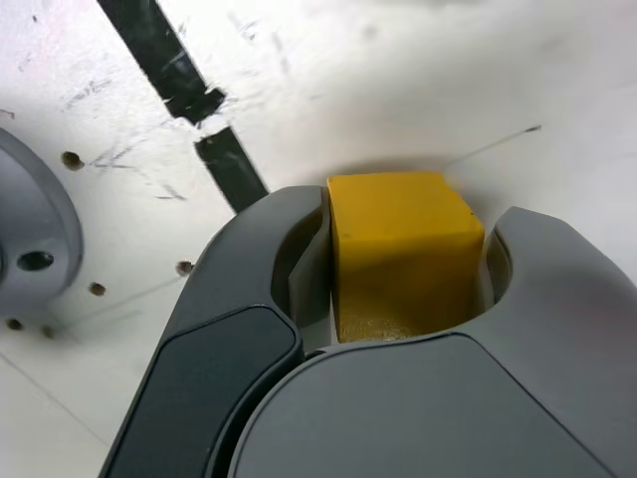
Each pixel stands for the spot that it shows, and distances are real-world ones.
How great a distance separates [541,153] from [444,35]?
2.68 inches

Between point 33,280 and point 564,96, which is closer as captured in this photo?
point 564,96

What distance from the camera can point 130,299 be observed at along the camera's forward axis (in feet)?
0.70

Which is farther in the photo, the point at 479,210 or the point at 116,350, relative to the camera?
the point at 116,350

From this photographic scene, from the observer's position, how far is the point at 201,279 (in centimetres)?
8.6

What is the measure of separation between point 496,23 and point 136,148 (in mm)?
159

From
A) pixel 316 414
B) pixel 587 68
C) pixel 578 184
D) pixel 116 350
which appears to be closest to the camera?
pixel 316 414

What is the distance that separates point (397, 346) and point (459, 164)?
0.13m

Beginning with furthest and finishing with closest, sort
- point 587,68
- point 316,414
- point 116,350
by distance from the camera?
1. point 116,350
2. point 587,68
3. point 316,414

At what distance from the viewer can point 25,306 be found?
20.2 centimetres

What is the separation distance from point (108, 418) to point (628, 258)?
32.3 cm

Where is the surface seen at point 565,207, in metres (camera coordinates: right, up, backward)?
(0.118, 0.015, -0.182)

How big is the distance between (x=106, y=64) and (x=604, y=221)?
0.773 feet

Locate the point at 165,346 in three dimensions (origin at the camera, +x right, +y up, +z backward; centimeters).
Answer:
(-2.8, -2.0, -7.2)

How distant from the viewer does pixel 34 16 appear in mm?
153

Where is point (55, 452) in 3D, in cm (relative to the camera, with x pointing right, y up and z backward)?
(-18.7, -15.3, -27.6)

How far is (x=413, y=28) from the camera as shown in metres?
0.15

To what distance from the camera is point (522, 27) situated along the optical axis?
0.489 feet

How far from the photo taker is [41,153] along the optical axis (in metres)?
0.18

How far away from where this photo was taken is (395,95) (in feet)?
0.53

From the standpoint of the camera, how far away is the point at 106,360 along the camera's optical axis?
235mm

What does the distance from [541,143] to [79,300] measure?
24.7cm

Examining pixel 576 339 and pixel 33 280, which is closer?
pixel 576 339
